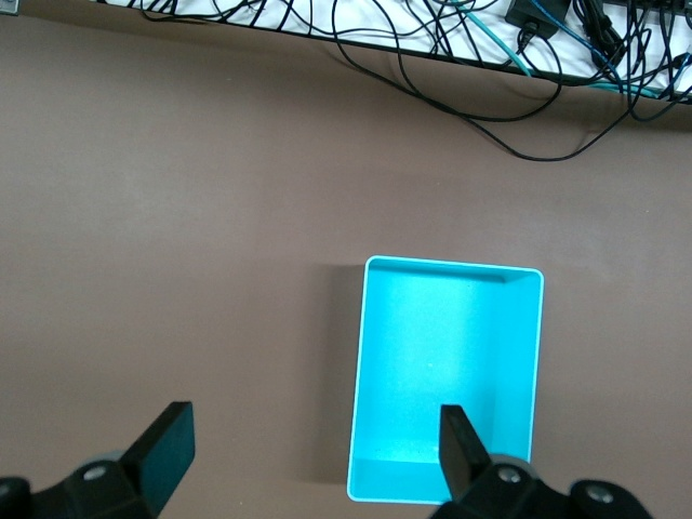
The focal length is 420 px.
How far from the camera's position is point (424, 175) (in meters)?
0.658

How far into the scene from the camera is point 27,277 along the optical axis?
622 millimetres

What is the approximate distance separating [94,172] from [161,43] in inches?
8.82

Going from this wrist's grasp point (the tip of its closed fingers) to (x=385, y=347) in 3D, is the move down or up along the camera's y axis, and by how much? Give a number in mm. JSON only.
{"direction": "down", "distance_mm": 73}

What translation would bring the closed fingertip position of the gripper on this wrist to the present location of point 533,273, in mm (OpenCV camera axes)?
(261, -44, 401)

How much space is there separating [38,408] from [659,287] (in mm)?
985

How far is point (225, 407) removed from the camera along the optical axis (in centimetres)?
63.3

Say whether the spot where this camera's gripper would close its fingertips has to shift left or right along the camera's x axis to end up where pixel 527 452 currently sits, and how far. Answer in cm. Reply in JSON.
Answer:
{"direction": "right", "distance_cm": 24.8}

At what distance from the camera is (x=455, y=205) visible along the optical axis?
65.9cm

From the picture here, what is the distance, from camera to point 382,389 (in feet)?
2.113

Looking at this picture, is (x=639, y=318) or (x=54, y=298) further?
(x=639, y=318)

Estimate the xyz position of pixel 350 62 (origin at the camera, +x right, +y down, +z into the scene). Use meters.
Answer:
(0.004, -0.314, 0.656)

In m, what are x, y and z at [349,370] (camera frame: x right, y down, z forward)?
(0.002, 0.168, 0.644)

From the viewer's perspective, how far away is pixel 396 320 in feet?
2.124

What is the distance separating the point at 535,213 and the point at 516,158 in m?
0.094

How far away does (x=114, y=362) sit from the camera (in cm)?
62.6

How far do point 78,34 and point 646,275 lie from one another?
97.2 cm

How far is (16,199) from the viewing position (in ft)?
2.046

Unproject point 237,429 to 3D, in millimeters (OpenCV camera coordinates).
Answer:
(-169, 256, 633)

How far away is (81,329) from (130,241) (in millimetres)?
150

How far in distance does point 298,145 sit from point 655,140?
583mm

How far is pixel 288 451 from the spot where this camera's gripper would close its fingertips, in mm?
532

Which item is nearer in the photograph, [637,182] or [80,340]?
[80,340]

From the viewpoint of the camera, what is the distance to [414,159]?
0.657 meters
